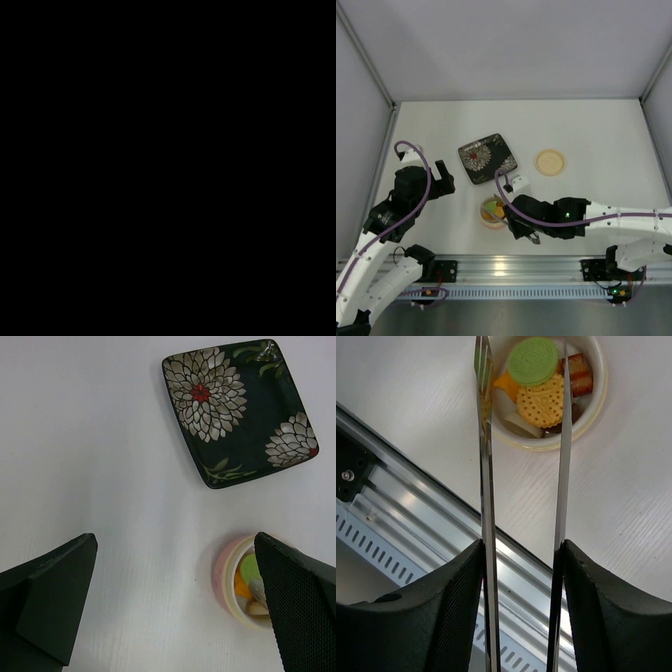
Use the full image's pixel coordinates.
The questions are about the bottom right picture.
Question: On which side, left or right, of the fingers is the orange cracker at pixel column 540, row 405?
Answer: right

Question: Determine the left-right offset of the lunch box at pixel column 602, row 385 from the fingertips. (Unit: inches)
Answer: right by 2.4

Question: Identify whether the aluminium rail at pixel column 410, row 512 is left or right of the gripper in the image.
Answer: left

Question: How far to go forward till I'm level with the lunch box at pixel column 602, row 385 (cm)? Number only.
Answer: 12.7

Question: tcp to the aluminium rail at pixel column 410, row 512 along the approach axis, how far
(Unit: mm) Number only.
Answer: 120

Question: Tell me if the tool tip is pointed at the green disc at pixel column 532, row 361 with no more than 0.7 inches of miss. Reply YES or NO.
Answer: NO.

